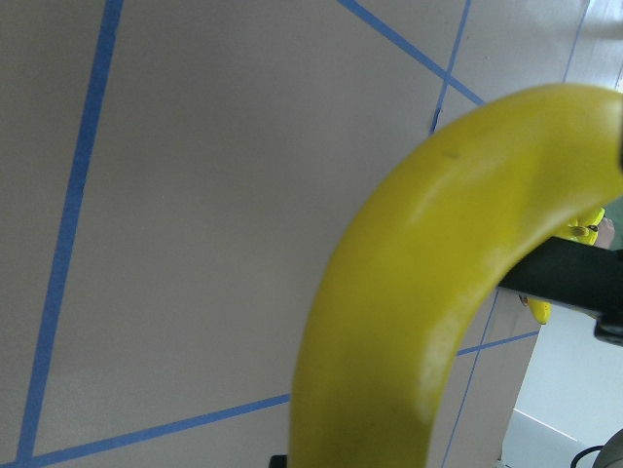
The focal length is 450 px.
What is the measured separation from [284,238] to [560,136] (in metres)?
0.320

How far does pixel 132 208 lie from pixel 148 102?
0.072m

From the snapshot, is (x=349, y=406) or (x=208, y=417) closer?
(x=349, y=406)

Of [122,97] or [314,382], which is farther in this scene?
[122,97]

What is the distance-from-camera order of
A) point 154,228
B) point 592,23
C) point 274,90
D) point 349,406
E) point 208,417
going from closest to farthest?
point 349,406, point 154,228, point 274,90, point 208,417, point 592,23

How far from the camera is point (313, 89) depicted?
0.401 metres

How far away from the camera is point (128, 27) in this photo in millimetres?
280

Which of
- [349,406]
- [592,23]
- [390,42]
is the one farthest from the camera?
[592,23]

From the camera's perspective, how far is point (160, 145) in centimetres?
31.5

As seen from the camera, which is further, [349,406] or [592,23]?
[592,23]

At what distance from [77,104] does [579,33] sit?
0.869 metres

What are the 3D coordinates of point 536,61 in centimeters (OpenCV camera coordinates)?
(35.8, -27.6, 71.5)

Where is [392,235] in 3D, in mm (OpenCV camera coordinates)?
(21, 0, 114)

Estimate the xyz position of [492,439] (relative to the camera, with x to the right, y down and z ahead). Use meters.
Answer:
(0.455, 0.511, 1.135)

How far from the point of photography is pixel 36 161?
26.4 cm

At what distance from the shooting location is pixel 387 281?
112 millimetres

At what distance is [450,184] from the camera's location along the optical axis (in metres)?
0.116

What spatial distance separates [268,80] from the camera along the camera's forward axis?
1.195 ft

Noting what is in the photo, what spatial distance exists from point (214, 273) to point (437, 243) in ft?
0.951

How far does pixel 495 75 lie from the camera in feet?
2.075

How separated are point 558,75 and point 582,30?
109 millimetres

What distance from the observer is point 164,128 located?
314 millimetres

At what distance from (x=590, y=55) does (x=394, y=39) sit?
64.2 centimetres
